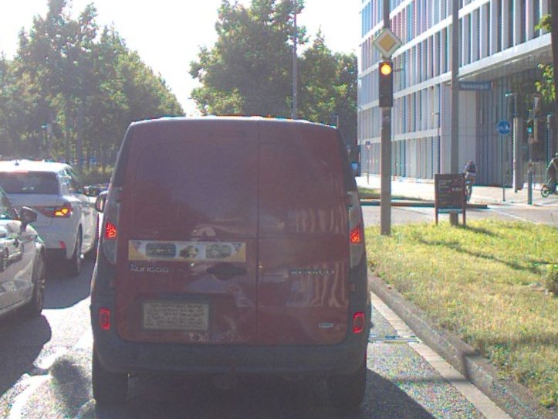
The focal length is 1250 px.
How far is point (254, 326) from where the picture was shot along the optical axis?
7.47m

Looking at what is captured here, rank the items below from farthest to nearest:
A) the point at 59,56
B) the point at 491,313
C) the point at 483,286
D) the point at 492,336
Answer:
1. the point at 59,56
2. the point at 483,286
3. the point at 491,313
4. the point at 492,336

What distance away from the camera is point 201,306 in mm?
7492

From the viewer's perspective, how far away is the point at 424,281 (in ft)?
48.2

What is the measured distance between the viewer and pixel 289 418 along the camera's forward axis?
24.8ft

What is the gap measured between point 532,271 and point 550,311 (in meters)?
5.00

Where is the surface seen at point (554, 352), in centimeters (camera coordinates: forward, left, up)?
(936, -205, -101)

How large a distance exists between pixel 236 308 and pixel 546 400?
201 centimetres

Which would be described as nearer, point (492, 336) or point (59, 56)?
point (492, 336)

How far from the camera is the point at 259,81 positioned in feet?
220

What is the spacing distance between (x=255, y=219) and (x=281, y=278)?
0.37 m

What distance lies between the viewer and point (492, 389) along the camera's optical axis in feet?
28.4

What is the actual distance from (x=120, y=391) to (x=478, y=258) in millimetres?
11150

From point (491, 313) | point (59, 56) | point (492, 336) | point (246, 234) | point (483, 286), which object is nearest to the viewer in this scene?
point (246, 234)

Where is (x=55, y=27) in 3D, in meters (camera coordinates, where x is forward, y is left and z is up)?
(67.09, 12.13, 9.41)

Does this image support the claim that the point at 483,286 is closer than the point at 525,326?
No

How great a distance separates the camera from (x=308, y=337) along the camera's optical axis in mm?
7510

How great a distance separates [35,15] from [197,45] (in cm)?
914

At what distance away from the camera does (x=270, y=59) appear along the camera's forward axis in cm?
6583

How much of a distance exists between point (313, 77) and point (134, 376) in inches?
2418

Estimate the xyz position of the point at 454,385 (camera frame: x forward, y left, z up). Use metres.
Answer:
(9.01, -1.26, -1.20)

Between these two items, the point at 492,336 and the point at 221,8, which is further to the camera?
the point at 221,8

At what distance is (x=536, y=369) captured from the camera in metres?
8.65
